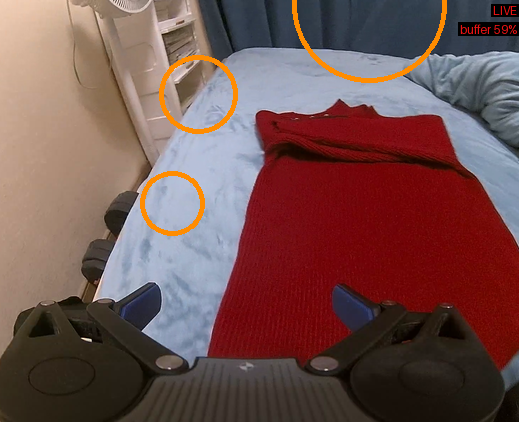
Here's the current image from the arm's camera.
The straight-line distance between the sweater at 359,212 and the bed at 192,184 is 30.0 cm.
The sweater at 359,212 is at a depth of 39.2 cm.
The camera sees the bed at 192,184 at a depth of 48.2 cm.
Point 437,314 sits 7.8 cm from the camera.
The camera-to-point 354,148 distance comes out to 48.4 cm.
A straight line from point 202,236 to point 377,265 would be 25.6 cm long.
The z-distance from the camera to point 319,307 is 28.6 cm.
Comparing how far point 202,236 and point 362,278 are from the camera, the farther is point 202,236.
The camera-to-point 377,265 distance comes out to 32.5 cm.
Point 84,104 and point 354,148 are 92.1 cm apart.
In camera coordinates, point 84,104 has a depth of 76.1 cm.
